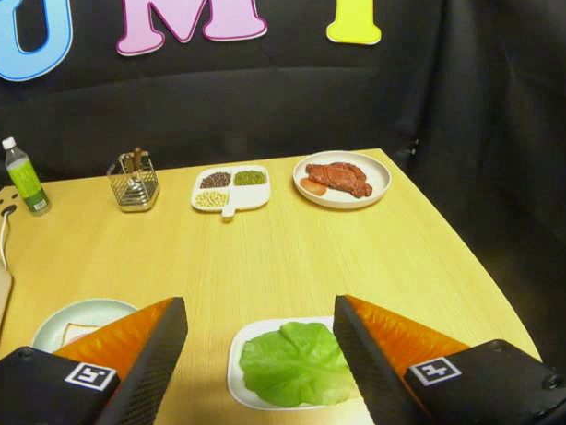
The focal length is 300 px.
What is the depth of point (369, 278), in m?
0.395
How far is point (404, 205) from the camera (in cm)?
53.9
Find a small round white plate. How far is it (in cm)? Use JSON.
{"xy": [334, 198], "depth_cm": 57.3}
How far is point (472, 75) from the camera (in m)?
0.687
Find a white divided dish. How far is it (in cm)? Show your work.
Position in the image: (248, 196)
Endpoints: (190, 194), (269, 189)
Apparent span = √((269 − 190)² + (194 − 189)²) = 79 px
Physical span ≈ 16.3 cm
Distance from the camera = focal length × physical span / apparent span = 300 × 16.3 / 79 = 61.9 cm
